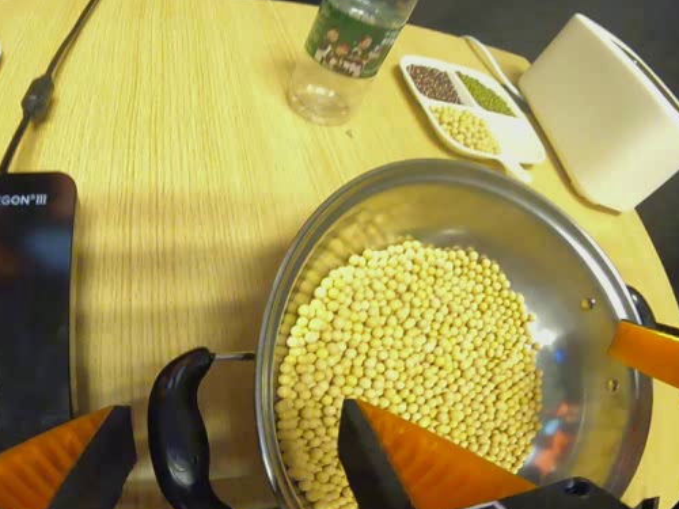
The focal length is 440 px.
more distant: the point at (374,33) or the point at (333,117) - The point at (333,117)
depth reading for the point at (57,45) - 0.288 metres
nearest pick (the point at (68,101), the point at (37,236)) - The point at (37,236)
the point at (143,382) distance from viewpoint - 0.198 metres
the point at (258,144) / the point at (333,117) distance - 0.074 metres
viewer distance to the point at (258,144) - 0.307 metres
est. distance the point at (57,45) to the point at (143,382) - 0.342 metres
